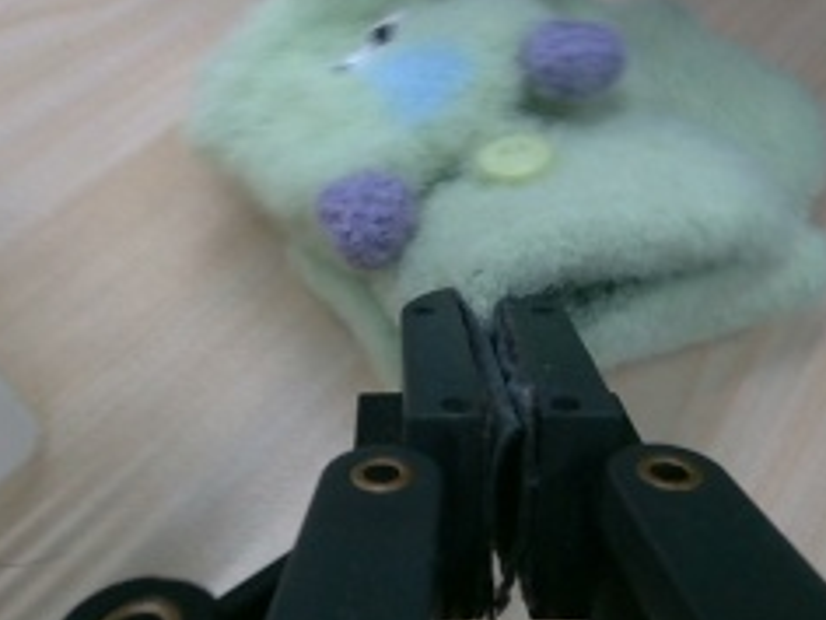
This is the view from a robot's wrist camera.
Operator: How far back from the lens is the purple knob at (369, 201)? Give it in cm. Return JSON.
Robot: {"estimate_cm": 12.0}
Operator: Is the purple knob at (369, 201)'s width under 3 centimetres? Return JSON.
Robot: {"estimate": true}
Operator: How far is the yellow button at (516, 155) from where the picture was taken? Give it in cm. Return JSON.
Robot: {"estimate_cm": 12.6}
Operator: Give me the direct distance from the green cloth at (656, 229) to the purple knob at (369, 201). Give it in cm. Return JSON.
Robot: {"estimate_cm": 4.6}
